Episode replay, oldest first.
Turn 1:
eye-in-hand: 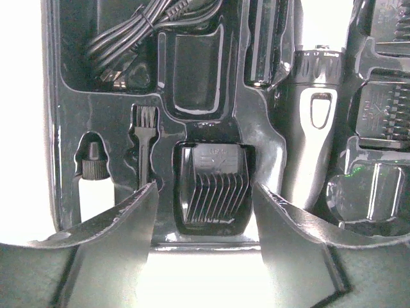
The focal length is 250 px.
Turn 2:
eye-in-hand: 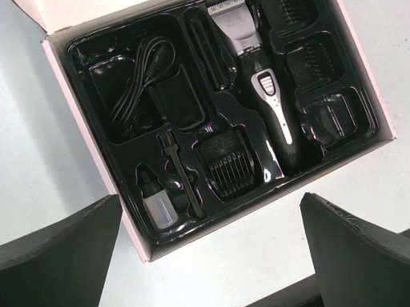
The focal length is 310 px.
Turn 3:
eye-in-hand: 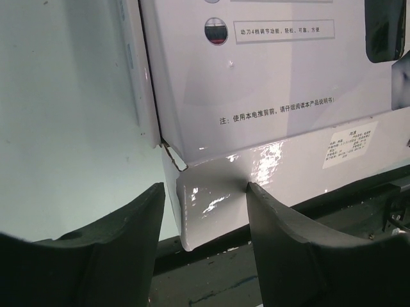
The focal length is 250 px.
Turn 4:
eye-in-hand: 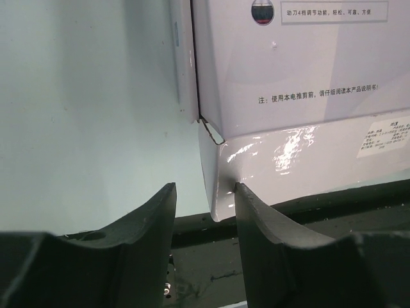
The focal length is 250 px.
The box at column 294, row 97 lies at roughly 0.17 m from the camera.
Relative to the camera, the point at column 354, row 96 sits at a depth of 0.18 m.
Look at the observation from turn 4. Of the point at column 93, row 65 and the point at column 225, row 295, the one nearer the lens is the point at column 93, row 65.
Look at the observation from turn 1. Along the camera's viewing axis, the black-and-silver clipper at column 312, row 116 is 0.16 m out.
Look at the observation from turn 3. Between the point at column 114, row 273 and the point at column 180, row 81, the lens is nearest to the point at column 114, row 273.
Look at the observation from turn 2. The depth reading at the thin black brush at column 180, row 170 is 0.28 m.
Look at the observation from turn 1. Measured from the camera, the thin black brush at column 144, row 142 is 0.15 m away.
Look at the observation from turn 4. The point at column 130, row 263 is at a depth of 0.07 m.
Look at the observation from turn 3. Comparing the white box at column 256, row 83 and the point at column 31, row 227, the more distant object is the point at column 31, row 227.
